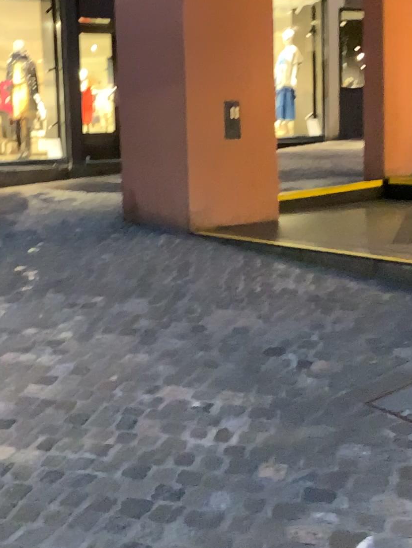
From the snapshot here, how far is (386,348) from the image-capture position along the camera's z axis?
3535mm

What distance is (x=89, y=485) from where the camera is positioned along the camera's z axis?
8.39 feet

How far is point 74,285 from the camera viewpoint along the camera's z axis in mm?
4747

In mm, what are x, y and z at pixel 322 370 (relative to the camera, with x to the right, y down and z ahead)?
(480, 394, 3336)

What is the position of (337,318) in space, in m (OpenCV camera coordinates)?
(0.64, 0.22, 3.93)

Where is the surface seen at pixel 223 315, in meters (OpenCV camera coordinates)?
(0.09, 0.21, 4.09)

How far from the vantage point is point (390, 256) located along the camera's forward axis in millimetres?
4532

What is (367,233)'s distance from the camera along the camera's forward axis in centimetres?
491

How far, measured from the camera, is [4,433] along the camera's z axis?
115 inches

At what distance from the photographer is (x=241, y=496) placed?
2459 millimetres

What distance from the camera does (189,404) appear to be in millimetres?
3101

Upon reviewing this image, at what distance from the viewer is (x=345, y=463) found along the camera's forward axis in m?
2.60
